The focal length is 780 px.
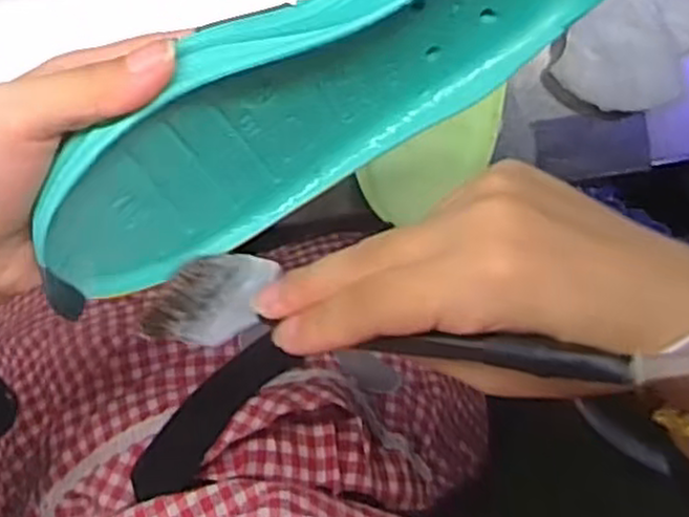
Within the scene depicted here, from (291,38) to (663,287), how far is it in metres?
0.136

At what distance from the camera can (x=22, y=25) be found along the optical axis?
511mm

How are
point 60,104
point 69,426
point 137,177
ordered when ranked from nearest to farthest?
1. point 60,104
2. point 137,177
3. point 69,426

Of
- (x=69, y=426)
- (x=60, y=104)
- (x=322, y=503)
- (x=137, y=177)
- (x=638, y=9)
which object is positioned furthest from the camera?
(x=638, y=9)

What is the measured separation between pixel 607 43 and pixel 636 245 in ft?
1.138

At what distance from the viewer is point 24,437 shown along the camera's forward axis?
0.497m

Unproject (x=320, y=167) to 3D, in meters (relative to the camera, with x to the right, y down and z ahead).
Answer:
(-0.010, -0.036, 0.307)

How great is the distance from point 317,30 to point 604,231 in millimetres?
108

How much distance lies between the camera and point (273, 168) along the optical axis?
0.299m

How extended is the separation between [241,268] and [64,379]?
25.4 cm

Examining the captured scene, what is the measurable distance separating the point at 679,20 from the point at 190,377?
0.414 meters

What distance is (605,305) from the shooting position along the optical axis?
0.755 ft

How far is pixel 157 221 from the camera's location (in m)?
0.287

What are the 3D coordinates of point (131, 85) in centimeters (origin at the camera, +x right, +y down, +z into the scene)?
(-6.5, -5.3, 23.1)

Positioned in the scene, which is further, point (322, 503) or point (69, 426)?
point (69, 426)

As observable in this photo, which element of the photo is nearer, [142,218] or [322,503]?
[142,218]

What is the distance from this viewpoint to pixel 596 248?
0.791ft

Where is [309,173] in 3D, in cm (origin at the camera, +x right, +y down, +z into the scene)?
(-1.4, -3.4, 30.8)

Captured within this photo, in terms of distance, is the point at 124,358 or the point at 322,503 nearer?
the point at 322,503

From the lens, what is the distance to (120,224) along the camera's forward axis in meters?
0.273

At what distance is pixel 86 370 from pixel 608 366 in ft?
1.155

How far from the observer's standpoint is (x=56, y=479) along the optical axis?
1.424 ft

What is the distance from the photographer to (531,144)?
57.5 cm
